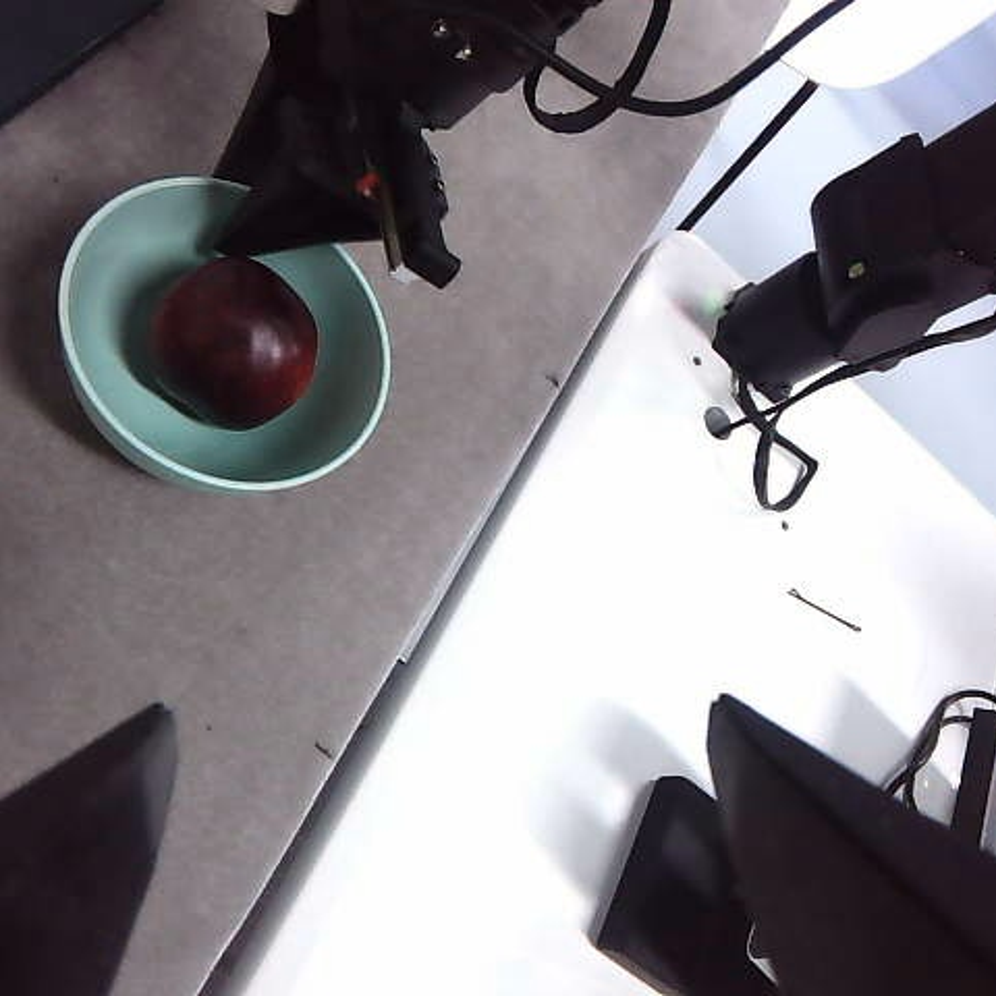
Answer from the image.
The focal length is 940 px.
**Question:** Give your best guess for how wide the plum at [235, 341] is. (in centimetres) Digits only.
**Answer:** 6.1

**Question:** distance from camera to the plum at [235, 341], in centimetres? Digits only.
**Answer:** 33.4

